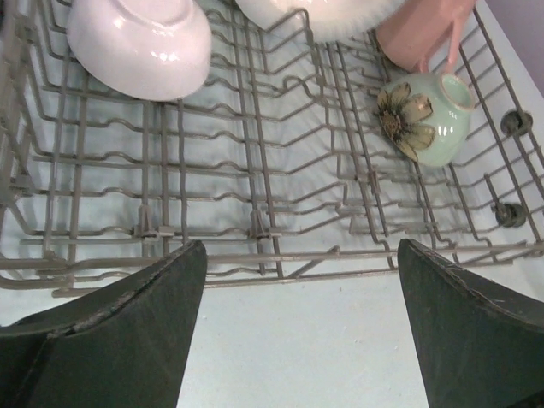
To center on the white bowl located at x=140, y=38, the arm must translate left.
The remaining forward travel before the fingers are even with the dish rack located at x=253, y=168 is 15.0 centimetres.
Measured left/right from the fingertips, the dish rack located at x=253, y=168 sits 4.3 centimetres left.
